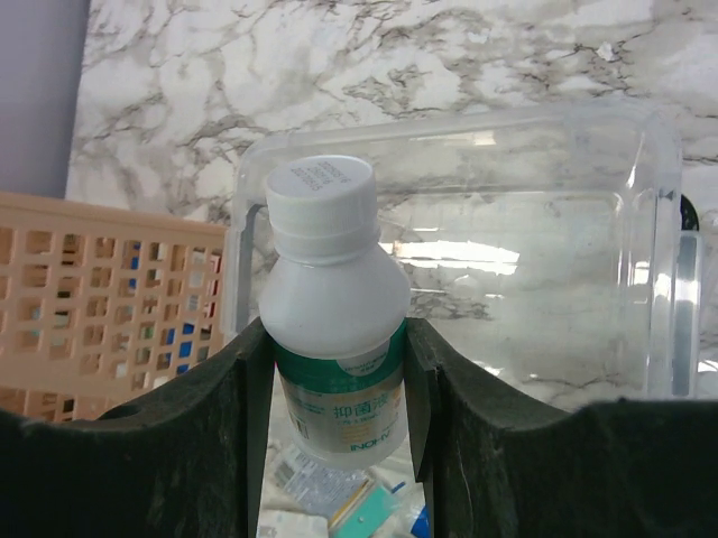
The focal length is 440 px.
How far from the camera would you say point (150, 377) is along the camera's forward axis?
351mm

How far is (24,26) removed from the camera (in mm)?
521

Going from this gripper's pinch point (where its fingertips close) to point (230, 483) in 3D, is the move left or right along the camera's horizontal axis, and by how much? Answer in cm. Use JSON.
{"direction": "left", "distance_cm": 2.0}

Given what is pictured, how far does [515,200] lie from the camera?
300mm

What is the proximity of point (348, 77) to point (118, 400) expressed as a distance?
312 mm

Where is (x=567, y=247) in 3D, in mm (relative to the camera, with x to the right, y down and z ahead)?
(133, -15, 284)

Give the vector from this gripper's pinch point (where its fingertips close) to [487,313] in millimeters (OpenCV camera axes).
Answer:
(94, 11, 157)

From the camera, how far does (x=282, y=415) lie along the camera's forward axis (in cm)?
38.4

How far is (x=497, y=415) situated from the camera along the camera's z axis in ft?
0.22

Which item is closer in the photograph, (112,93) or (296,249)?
(296,249)

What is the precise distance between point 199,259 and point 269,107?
154mm

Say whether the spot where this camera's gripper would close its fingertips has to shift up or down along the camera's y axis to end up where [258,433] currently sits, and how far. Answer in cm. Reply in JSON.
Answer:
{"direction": "down", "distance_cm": 2.4}

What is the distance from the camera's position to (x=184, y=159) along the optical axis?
0.46 m

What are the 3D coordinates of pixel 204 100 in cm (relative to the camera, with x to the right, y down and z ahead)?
(-15.9, -17.3, 44.5)

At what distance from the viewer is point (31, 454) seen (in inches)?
1.55

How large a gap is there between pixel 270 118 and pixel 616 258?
12.00 inches

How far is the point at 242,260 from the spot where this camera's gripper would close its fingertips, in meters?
0.14

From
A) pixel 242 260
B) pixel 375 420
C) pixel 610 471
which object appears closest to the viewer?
pixel 610 471

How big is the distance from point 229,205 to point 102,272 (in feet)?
0.48

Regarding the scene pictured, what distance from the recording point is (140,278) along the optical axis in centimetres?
32.7

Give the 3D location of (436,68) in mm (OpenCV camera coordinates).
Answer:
(57, -152, 330)

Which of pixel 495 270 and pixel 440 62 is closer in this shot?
pixel 495 270

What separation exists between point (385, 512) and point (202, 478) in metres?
0.30

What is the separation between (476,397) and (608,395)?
23.8 cm

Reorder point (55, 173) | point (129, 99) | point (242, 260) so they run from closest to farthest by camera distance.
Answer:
point (242, 260)
point (129, 99)
point (55, 173)

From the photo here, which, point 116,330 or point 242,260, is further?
point 116,330

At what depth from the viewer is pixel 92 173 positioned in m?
0.53
